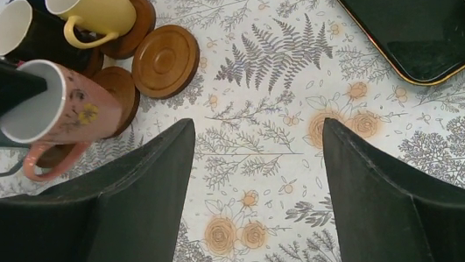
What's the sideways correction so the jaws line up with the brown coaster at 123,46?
21.0 cm left, roughly.
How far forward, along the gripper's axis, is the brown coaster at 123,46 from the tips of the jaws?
29.5 cm forward.
